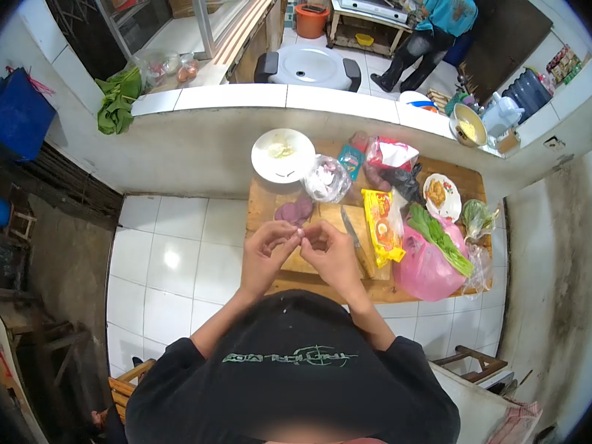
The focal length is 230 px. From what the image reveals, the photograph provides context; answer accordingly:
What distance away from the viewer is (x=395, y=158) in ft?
2.297

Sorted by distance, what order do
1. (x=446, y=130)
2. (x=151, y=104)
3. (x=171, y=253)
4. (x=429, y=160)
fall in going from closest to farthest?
(x=151, y=104)
(x=446, y=130)
(x=429, y=160)
(x=171, y=253)

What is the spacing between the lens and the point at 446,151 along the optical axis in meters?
0.794

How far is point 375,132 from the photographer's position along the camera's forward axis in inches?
28.82

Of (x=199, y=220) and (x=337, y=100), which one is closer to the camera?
(x=337, y=100)

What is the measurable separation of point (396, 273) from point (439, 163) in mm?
542

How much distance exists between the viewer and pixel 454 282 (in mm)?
608

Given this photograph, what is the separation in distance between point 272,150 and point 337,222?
0.327m

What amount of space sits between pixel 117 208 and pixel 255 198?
4.350 ft

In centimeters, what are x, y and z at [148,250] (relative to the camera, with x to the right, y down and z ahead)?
(-104.2, 20.2, 135.4)

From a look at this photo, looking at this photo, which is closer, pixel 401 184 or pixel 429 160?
pixel 401 184

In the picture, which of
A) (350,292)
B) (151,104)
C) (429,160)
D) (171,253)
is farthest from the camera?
(171,253)

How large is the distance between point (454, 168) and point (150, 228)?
6.122ft

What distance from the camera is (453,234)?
701 millimetres

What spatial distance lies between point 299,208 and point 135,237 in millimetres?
1360

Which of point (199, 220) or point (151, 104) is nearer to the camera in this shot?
point (151, 104)

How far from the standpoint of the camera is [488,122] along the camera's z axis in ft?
2.545

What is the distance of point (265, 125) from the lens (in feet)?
2.477

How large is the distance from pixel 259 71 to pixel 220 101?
25.6cm

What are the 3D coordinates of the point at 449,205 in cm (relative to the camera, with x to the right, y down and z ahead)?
(62.0, -6.4, 76.3)

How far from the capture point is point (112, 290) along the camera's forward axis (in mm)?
1230

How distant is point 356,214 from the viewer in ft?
2.338

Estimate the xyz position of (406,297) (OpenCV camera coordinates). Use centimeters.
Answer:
(38.6, 26.4, 69.6)
